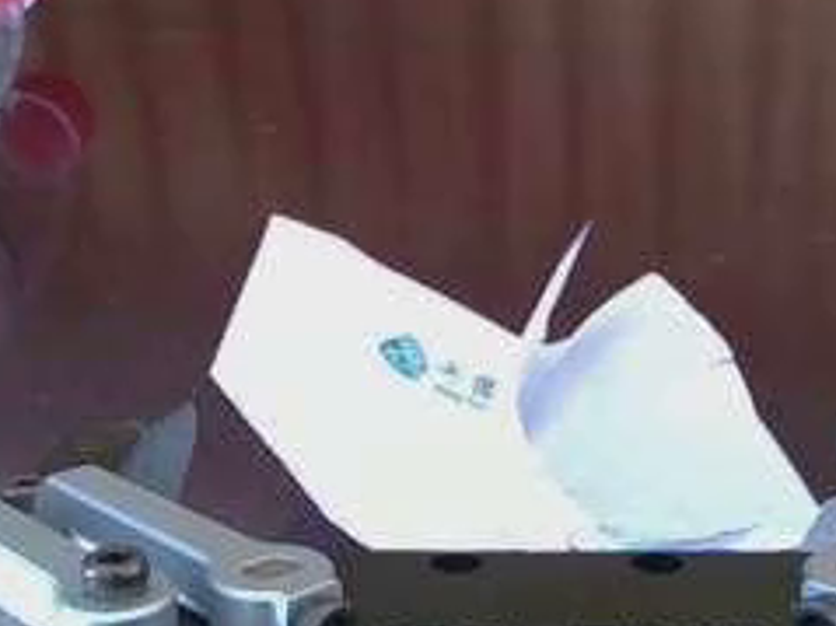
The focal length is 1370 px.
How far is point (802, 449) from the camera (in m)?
0.258
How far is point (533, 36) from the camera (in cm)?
41.6
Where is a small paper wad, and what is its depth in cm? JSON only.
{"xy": [438, 431], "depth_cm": 24.6}
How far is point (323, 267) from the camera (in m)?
0.296
